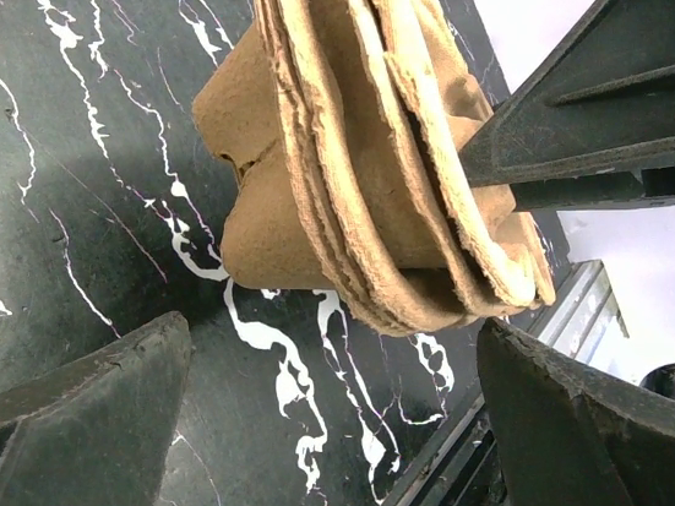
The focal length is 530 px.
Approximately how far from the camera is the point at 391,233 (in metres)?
0.112

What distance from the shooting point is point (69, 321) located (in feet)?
0.579

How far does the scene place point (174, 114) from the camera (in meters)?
0.226

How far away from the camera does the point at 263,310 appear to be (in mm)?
235

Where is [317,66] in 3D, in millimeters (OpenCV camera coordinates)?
(-4, -37, 106)

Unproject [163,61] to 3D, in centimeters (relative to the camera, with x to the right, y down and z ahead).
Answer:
(-7.5, -8.2, 22.9)

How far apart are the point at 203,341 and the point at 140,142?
8.3cm

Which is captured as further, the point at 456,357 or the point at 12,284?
the point at 456,357

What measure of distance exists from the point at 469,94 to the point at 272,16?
106mm

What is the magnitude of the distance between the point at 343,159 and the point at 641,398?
0.223 ft

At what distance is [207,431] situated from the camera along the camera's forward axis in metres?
0.203

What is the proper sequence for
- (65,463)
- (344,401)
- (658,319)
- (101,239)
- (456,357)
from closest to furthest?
(65,463) < (101,239) < (344,401) < (456,357) < (658,319)

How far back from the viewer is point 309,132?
4.23 inches

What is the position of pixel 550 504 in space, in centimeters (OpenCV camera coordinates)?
(4.0, 4.7, 9.7)

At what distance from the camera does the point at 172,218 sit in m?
0.214

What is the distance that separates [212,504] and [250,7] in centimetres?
23.5

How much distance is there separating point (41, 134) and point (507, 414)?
175 millimetres

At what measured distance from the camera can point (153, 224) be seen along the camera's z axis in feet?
0.679

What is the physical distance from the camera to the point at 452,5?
0.457 m

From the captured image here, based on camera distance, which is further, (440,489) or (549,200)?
(440,489)

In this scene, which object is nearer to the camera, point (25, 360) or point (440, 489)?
point (25, 360)

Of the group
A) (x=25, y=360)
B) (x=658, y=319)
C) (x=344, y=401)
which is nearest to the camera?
(x=25, y=360)

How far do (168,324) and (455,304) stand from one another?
0.234ft
